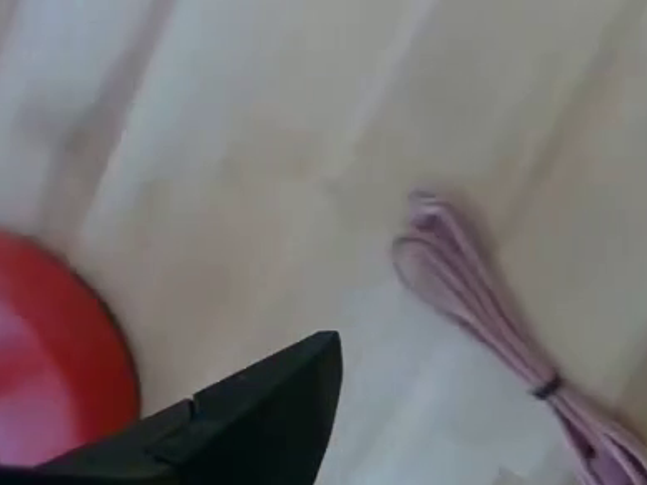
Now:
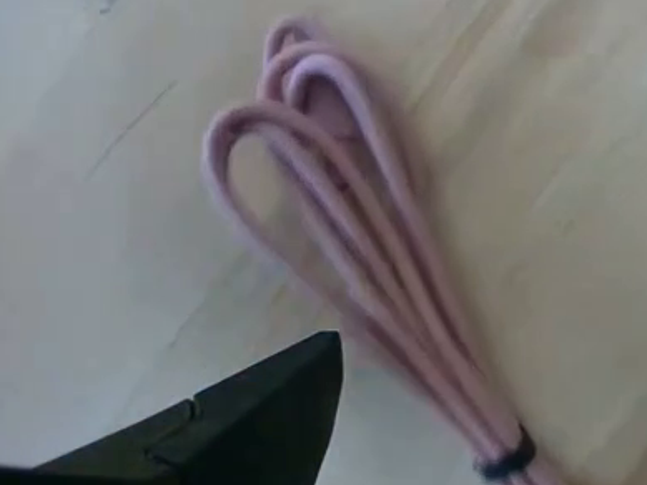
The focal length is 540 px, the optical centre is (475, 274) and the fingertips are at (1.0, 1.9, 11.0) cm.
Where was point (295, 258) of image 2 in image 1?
[431, 300]
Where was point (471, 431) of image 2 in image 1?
[525, 374]
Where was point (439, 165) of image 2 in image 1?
[497, 241]
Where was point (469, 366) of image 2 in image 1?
[523, 344]
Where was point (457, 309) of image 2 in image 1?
[512, 314]
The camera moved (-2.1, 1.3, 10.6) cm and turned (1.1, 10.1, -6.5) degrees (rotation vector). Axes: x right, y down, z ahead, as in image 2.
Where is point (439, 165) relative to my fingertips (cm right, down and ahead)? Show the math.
Match in image 1: (497, 241)
Lens distortion: small
With the camera's turn undone = (497, 241) rotated by (-1.1, -10.1, 6.5) degrees = (405, 248)
Parallax in y = 248 − 165 = 83 px
Pixels from centre = 248 − 274 = -26 px
Depth = (focal length × move down − pixels from centre × move ahead) / parallax = (540 × 1.3 − (-26) × 10.6) / 83 = (702 − (-275.6)) / 83 = 977.6 / 83 = 11.8 cm
Right of the camera = (x − centre x) × depth / focal length = (439 − 475) × 11.8 / 540 = -0.8 cm
Down from the camera = (y − centre y) × depth / focal length = (165 − 274) × 11.8 / 540 = -2.4 cm
Offset = (right, down, depth) − fingertips = (-0.8, -2.4, 11.8) − (1.0, 1.9, 11.0) = (-1.8, -4.3, 0.8) cm
Between the fingers? no
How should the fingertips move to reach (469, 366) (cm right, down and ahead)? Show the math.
Match in image 1: (523, 344)
Lens distortion: small
With the camera's turn undone = (523, 344) rotated by (-1.1, -10.1, 6.5) degrees = (419, 354)
Parallax in x = 419 − 469 = -50 px
Pixels from centre = 419 − 475 = -56 px
Depth = (focal length × move right − pixels from centre × move ahead) / parallax = (540 × (-2.1) − (-56) × 10.6) / (-50) = (-1134 − (-593.6)) / (-50) = -540.4 / (-50) = 10.8 cm
Right of the camera = (x − centre x) × depth / focal length = (469 − 475) × 10.8 / 540 = -0.1 cm
Down from the camera = (y − centre y) × depth / focal length = (366 − 274) × 10.8 / 540 = 1.8 cm
Offset = (right, down, depth) − fingertips = (-0.1, 1.8, 10.8) − (1.0, 1.9, 11.0) = (-1.1, -0.1, -0.2) cm
Between the fingers? yes
